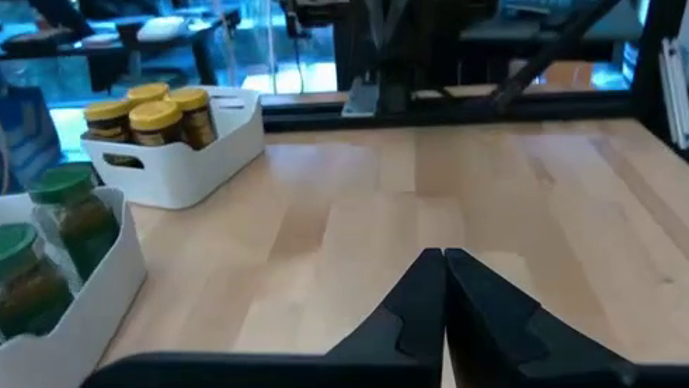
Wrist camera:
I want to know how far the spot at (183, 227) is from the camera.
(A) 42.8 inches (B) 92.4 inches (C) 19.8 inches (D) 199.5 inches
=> C
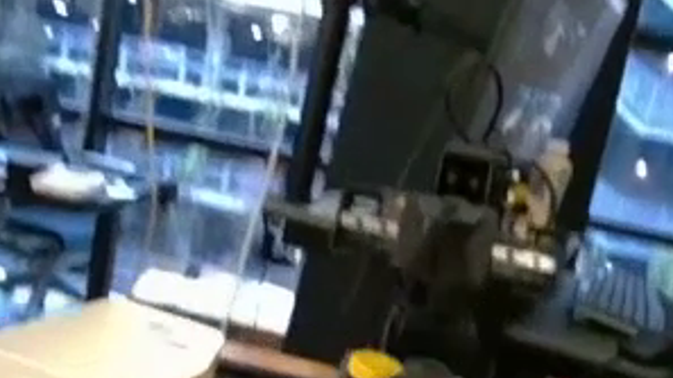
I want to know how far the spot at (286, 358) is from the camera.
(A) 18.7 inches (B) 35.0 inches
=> B
